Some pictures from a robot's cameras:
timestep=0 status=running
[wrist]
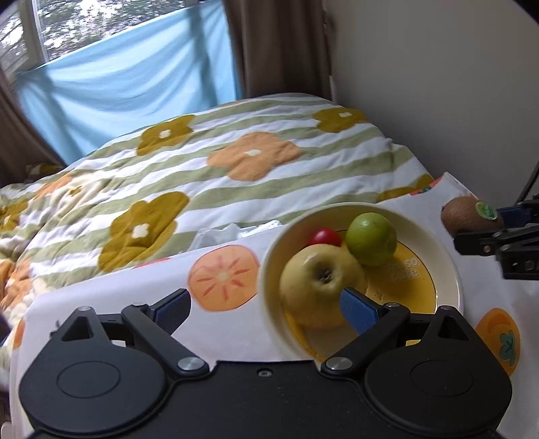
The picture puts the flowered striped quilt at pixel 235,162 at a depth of 73.6cm.
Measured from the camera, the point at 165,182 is 71.3cm away.
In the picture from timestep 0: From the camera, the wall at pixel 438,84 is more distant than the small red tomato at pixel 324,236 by 32.9cm.
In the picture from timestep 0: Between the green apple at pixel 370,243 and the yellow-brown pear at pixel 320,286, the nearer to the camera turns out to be the yellow-brown pear.
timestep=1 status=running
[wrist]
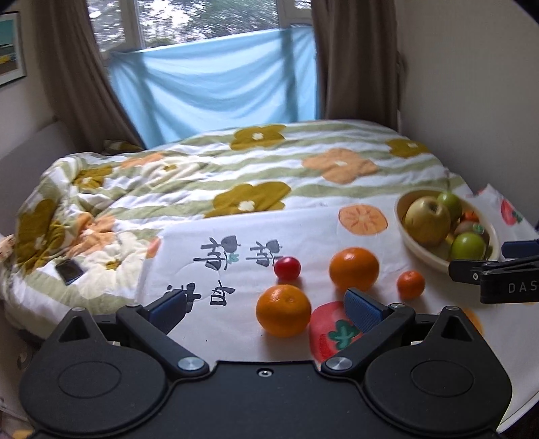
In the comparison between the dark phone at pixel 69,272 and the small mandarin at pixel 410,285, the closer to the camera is the small mandarin.
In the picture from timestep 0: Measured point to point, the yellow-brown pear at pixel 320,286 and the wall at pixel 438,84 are 86.3cm apart.
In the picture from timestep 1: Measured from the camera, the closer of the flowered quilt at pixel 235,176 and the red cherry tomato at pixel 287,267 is the red cherry tomato.
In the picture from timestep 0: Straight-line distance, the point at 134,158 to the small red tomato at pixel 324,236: 91.2cm.
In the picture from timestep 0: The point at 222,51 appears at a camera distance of 111.7cm.
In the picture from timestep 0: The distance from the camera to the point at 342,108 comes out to 93.3cm.
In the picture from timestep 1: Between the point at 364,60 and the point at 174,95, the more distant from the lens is the point at 174,95.
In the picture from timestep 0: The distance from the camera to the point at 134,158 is 88.1cm.
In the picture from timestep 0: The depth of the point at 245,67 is 112.9cm.
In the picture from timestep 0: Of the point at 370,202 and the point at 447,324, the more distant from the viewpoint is the point at 370,202.
